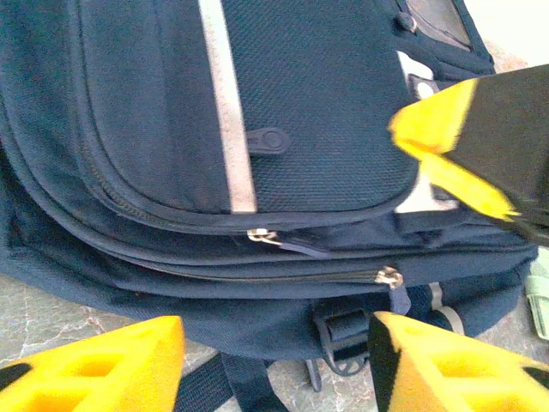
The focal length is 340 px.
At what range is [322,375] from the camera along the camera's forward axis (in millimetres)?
224

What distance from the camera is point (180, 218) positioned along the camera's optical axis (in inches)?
5.53

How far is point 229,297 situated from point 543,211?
13.7 centimetres

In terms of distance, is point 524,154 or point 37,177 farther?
point 37,177

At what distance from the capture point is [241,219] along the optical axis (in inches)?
5.75

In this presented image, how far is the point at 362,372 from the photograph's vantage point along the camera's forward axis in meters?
0.239

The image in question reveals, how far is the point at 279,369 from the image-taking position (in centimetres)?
21.1

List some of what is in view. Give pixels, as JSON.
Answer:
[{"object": "backpack", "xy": [171, 129]}]

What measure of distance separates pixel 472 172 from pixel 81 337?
0.195m

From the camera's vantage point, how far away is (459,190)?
0.154m

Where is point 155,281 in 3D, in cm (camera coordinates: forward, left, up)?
(16.5, 5.6, -3.7)

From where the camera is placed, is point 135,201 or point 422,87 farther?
point 422,87

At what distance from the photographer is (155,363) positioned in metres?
0.075

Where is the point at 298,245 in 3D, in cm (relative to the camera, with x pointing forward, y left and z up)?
(16.5, -1.4, -1.9)

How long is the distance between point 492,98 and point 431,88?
11.0 cm

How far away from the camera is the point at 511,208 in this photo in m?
0.130

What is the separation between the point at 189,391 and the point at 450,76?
0.948ft

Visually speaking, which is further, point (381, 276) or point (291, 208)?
point (381, 276)
